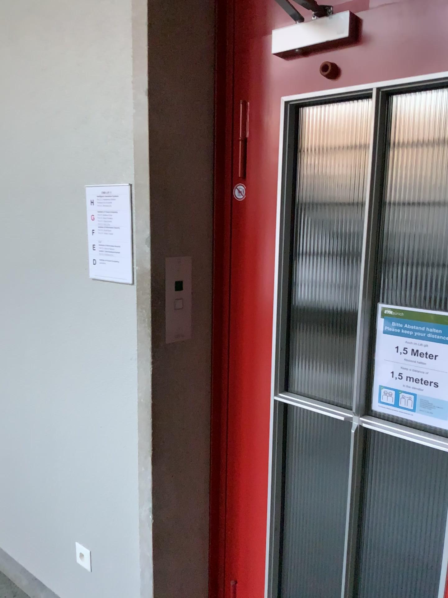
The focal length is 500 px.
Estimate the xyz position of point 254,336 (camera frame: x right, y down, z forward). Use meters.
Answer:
(0.10, 0.14, 1.54)

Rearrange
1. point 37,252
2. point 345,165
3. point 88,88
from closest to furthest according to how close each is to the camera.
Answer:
point 88,88
point 37,252
point 345,165

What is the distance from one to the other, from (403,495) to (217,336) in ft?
9.74

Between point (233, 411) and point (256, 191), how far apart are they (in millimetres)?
718

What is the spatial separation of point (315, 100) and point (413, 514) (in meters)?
3.53

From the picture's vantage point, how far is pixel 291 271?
2.01m

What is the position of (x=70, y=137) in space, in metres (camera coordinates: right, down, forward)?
(-0.50, -0.51, 1.63)

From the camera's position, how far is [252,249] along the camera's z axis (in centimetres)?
151

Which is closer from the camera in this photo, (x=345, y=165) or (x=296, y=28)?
(x=296, y=28)

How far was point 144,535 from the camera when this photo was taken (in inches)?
61.5

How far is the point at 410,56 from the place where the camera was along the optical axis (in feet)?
3.83

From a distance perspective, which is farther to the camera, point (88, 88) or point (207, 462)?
point (207, 462)

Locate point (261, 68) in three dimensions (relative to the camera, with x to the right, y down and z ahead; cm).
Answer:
(11, -64, 142)

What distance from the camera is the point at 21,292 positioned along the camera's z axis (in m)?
1.96

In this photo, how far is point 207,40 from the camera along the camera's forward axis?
146 centimetres

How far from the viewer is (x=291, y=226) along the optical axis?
6.78ft

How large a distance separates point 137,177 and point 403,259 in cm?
261

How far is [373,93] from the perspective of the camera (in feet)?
4.08

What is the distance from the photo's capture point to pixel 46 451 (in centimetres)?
196

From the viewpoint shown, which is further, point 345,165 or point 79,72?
point 345,165

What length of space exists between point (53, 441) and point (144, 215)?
3.39 feet

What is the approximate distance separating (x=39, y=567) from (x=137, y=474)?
0.94 metres

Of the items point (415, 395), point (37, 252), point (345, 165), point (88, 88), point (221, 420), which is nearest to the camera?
point (415, 395)
